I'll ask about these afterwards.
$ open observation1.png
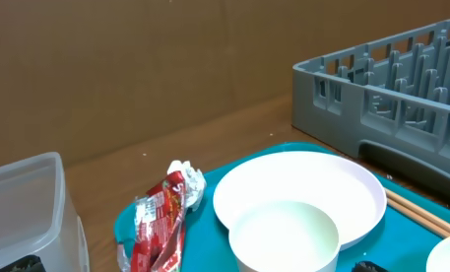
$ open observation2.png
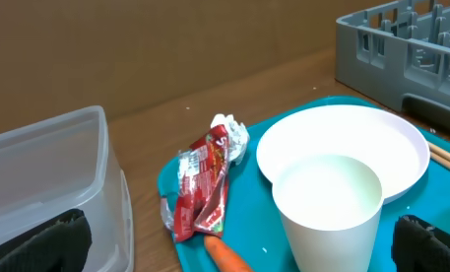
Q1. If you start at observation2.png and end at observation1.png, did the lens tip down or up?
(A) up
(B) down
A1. A

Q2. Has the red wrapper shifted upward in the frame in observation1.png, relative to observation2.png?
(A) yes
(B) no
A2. B

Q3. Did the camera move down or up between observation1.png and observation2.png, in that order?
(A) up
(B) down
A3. B

